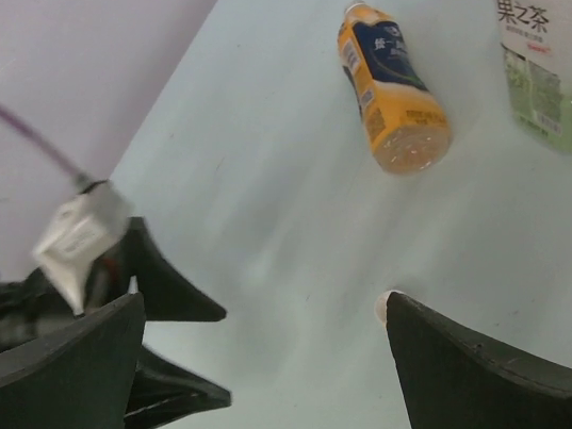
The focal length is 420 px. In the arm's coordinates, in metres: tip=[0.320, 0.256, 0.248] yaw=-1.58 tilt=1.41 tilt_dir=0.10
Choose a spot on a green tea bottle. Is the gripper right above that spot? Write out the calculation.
Green tea bottle: at (556, 70)
Spot straight below the gripper: (438, 391)
Offset right in the picture ≈ 0.128 m
Offset up in the picture ≈ 0.155 m
Picture right, in the arm's axes = (cos(yaw), sin(yaw)) = (cos(-1.58), sin(-1.58)) = (-0.009, -1.000)
Picture up, in the arm's axes = (-sin(yaw), cos(yaw)) = (1.000, -0.009)
Move = offset right × picture right + offset up × picture up = 0.128 × (-0.009, -1.000) + 0.155 × (1.000, -0.009) = (0.154, -0.129) m
New position = tip + move = (0.320, 0.256) + (0.154, -0.129) = (0.474, 0.127) m
Distance to move = √(0.154² + (-0.129)²) = 0.201 m
Lined up (within 0.02 m)? 0.201 ≥ 0.02, so no
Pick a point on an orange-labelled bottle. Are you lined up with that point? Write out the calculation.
Orange-labelled bottle: at (391, 87)
Spot straight below the gripper: (438, 391)
Offset right in the picture ≈ 0.026 m (measured in the arm's xy plane; from this camera angle, the point appears left of the landing spot)
Offset up in the picture ≈ 0.247 m
Picture right, in the arm's axes = (cos(yaw), sin(yaw)) = (cos(-1.58), sin(-1.58)) = (-0.009, -1.000)
Picture up, in the arm's axes = (-sin(yaw), cos(yaw)) = (1.000, -0.009)
Move = offset right × picture right + offset up × picture up = 0.026 × (-0.009, -1.000) + 0.247 × (1.000, -0.009) = (0.247, -0.028) m
New position = tip + move = (0.320, 0.256) + (0.247, -0.028) = (0.567, 0.228) m
Distance to move = √(0.247² + (-0.028)²) = 0.249 m
Lined up (within 0.02 m)? 0.249 ≥ 0.02, so no
